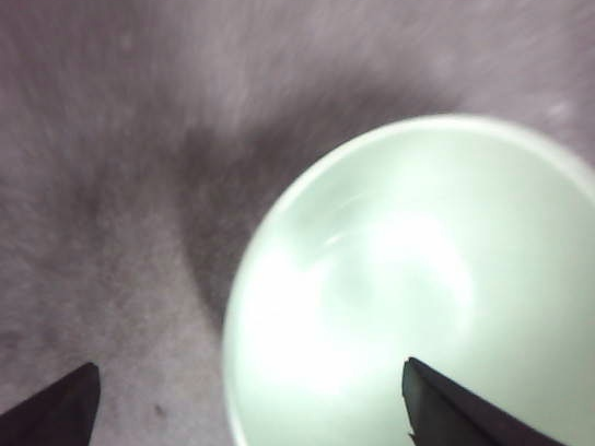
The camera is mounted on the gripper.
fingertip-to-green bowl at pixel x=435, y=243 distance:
9.6 cm
